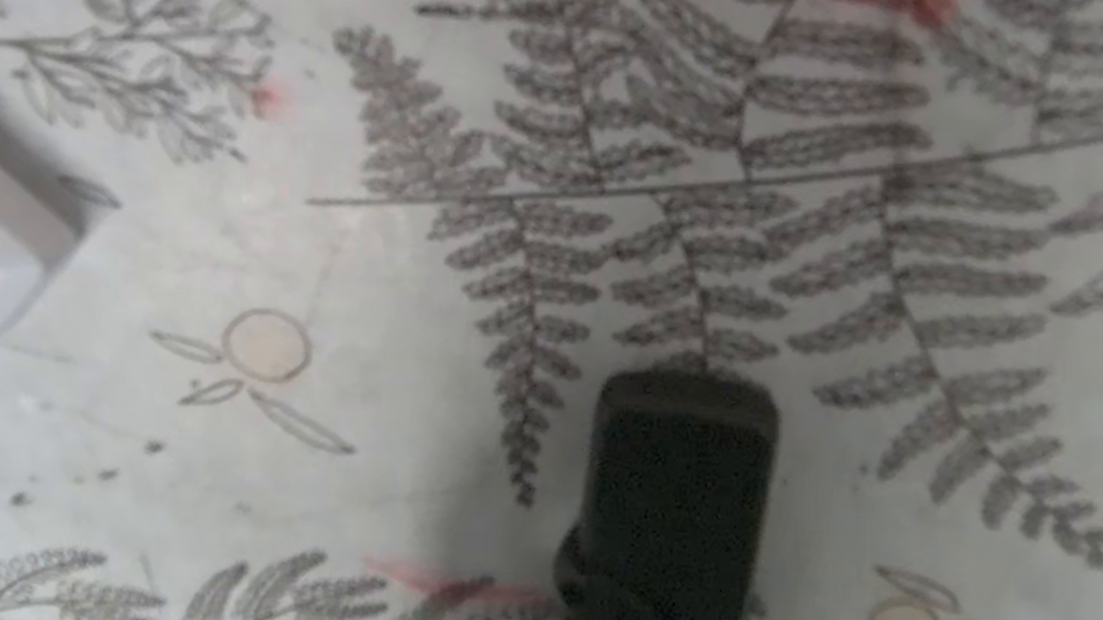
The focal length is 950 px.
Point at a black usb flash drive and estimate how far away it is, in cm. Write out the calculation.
Location: (667, 519)
Edges: (555, 584), (750, 612)
Size in pixels = √((750 - 555)² + (612 - 584)²) = 197 px
Real size ≈ 2.0 cm
Distance from the camera = focal length × real size / size in pixels = 950 × 2.0 / 197 = 9.6 cm
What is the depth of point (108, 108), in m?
0.09
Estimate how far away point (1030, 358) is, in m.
0.09
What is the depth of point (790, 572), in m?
0.10
